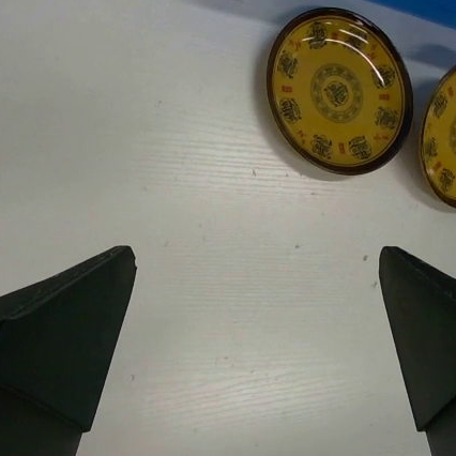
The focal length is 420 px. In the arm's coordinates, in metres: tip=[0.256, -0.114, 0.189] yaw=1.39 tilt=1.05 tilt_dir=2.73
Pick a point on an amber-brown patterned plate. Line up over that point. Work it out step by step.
Amber-brown patterned plate: at (338, 88)
Spot straight below the gripper: (180, 256)
Gap right in the image ≈ 0.138 m
Gap up in the image ≈ 0.152 m
Image right, in the arm's axes = (cos(yaw), sin(yaw)) = (cos(1.39), sin(1.39)) = (0.180, 0.984)
Image up, in the arm's axes = (-sin(yaw), cos(yaw)) = (-0.984, 0.180)
Move = gap right * image right + gap up * image up = 0.138 * (0.180, 0.984) + 0.152 * (-0.984, 0.180) = (-0.125, 0.163) m
Goal = tip + move = (0.256, -0.114) + (-0.125, 0.163) = (0.131, 0.049) m
Length of the move = sqrt((-0.125)^2 + 0.163^2) = 0.205 m
Lined up to begin with (within 0.02 m)? 0.205 >= 0.02, so no
